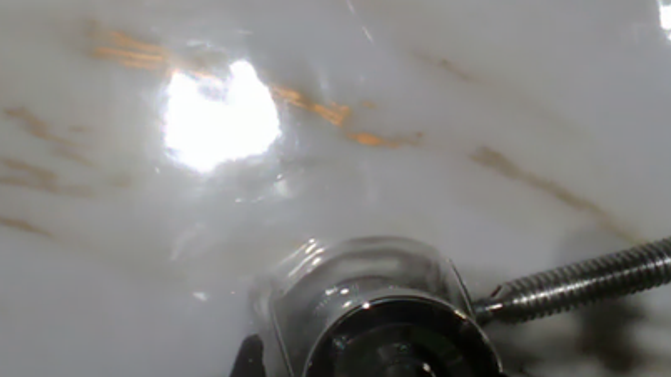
additional distance pixel (x=511, y=150) beyond the silvery lid at (x=398, y=361): 3.5 inches.
lens-to-pixel (x=343, y=339) distance: 7.7 inches.
pixel (x=221, y=247) depth (from camera): 10.9 inches.
pixel (x=423, y=307) → the silvery lid at (x=398, y=361) length: 0.6 inches.
closest between pixel (x=32, y=7) and pixel (x=423, y=307): Pixel (x=423, y=307).
pixel (x=294, y=242) camera depth: 11.0 inches.
